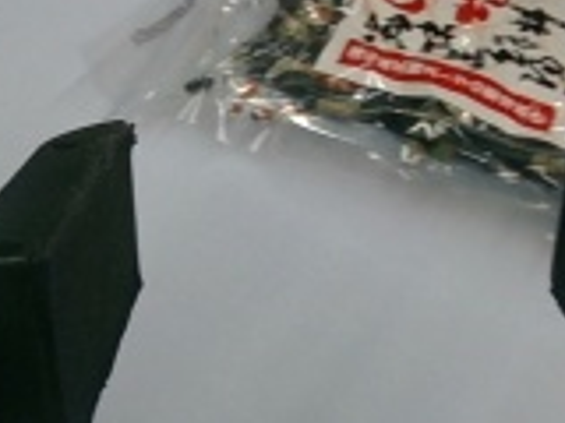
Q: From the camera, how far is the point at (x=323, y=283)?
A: 23.8 cm
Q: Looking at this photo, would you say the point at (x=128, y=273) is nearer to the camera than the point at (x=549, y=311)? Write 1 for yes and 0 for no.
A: 1
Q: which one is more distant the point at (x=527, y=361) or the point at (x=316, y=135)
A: the point at (x=316, y=135)
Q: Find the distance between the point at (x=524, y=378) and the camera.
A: 22.1 cm
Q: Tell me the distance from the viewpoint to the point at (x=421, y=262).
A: 24.4 cm
